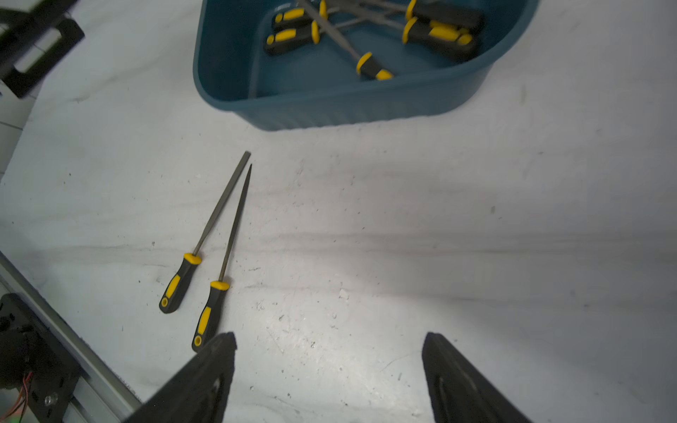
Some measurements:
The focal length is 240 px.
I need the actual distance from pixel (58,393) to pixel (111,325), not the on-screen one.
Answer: 8.5 cm
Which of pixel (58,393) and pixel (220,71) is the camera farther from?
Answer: Pixel (58,393) is the more distant one.
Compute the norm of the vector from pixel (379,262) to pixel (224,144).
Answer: It's about 21.7 cm.
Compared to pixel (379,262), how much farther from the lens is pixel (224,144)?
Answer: 8.0 cm, approximately.
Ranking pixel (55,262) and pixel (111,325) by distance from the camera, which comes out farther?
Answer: That would be pixel (55,262).
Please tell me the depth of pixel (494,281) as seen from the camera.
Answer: 17.2 cm.
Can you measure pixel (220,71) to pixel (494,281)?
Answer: Looks like 29.4 cm.
